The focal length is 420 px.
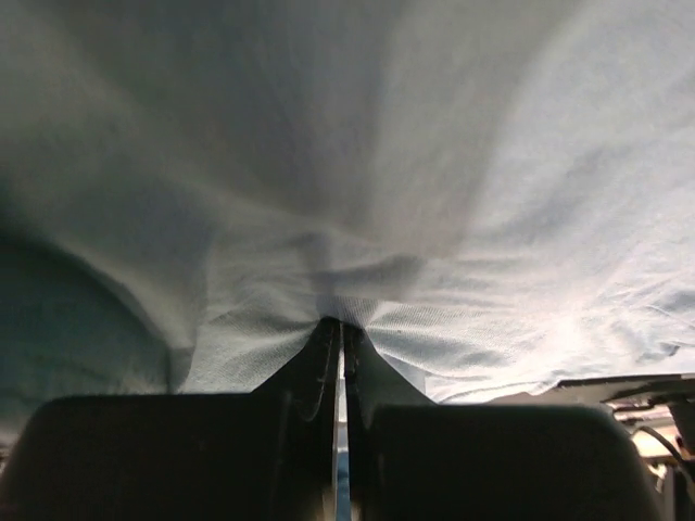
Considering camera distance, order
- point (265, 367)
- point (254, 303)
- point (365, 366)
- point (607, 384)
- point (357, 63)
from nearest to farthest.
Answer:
point (357, 63)
point (365, 366)
point (254, 303)
point (265, 367)
point (607, 384)

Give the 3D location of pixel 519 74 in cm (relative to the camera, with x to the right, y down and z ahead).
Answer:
(3.0, -3.3, 7.3)

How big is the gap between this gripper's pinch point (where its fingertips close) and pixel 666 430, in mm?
560

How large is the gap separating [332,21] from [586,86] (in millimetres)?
49

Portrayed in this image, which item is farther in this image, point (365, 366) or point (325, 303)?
point (325, 303)

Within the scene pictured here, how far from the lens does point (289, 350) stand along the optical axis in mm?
143

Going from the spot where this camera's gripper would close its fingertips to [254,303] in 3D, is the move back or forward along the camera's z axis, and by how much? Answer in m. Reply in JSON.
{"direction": "back", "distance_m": 0.025}

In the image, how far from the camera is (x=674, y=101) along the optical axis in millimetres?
80

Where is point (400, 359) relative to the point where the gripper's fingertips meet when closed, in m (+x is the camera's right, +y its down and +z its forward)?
(0.022, 0.019, 0.021)

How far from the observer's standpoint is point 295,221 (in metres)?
0.096

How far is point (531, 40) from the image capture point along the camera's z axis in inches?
2.68

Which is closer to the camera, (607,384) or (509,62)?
(509,62)

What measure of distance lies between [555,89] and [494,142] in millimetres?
14

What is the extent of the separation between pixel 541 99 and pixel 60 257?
0.357 feet

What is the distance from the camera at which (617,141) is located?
8.8cm

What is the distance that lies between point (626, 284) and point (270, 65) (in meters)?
0.140

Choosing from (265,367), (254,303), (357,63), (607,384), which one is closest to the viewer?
(357,63)

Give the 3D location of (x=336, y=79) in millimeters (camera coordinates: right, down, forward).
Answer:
(-2, -30, 69)

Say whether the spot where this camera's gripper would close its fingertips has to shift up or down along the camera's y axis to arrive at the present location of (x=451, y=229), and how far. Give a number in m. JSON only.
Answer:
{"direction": "up", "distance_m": 0.028}

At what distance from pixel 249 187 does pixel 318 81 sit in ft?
0.089

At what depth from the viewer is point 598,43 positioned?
70mm

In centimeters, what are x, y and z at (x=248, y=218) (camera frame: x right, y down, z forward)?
(-2.2, -1.0, 9.4)

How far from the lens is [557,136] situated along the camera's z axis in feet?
0.284

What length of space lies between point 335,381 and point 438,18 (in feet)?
0.218

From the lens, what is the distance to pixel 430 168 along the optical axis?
8.9cm

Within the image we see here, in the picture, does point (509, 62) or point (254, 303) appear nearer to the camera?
point (509, 62)

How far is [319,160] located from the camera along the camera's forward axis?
0.082m
